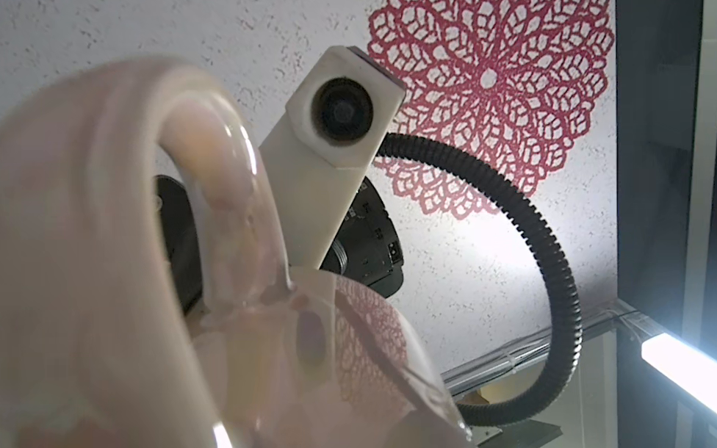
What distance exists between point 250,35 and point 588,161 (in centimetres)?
55.6

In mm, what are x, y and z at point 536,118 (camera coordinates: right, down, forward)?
(251, -142, 782)

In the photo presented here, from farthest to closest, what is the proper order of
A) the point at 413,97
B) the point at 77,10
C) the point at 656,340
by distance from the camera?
the point at 656,340
the point at 413,97
the point at 77,10

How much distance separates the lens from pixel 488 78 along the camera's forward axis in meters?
0.733

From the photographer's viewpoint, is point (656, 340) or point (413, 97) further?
point (656, 340)

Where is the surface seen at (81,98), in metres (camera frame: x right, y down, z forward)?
(-0.041, -0.017, 0.068)

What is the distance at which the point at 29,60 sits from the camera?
0.523m

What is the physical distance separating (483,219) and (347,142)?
64.9 centimetres

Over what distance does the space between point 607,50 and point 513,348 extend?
46.6 cm

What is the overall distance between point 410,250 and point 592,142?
0.321 metres

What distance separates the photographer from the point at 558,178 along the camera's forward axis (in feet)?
2.731

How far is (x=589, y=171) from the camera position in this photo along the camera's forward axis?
84.9 centimetres

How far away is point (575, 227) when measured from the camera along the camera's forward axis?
2.883 feet

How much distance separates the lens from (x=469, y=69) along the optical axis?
2.357 feet

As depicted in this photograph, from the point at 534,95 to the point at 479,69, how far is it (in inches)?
3.92

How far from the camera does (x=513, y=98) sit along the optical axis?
29.77 inches

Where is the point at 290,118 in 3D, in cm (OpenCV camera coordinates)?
(-2.8, -3.7, 18.7)

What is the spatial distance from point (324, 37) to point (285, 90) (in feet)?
0.254

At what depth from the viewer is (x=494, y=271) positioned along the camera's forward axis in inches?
33.54

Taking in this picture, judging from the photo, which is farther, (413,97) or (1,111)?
(413,97)

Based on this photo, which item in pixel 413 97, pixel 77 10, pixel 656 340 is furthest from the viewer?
pixel 656 340

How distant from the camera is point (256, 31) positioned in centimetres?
60.2
